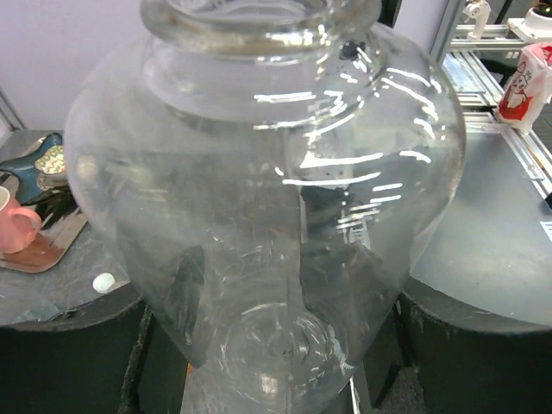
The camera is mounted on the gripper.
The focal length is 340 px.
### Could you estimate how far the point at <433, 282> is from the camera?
22.3 inches

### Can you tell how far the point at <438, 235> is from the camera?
24.7 inches

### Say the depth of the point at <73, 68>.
29.7 inches

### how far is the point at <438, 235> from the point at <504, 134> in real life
15.7 inches

